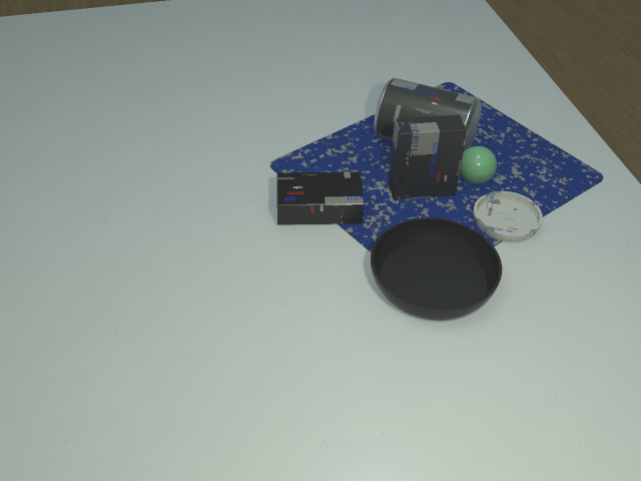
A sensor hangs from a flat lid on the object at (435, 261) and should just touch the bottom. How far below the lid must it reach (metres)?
0.02

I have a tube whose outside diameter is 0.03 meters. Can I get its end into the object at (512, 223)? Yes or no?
yes

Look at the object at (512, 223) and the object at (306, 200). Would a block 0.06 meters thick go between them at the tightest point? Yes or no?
yes

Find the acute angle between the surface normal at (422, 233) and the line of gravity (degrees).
65

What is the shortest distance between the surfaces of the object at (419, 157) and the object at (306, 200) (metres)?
0.04

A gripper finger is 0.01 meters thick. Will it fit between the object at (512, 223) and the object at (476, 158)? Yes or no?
yes

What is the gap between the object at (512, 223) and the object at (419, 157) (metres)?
0.03

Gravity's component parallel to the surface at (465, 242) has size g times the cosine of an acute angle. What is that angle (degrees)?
24

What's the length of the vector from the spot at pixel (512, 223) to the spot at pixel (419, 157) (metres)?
0.12

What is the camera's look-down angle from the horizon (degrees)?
43

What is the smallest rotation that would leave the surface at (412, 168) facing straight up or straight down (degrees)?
90

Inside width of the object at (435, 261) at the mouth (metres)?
0.12

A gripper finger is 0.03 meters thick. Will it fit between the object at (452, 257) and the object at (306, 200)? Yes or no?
yes

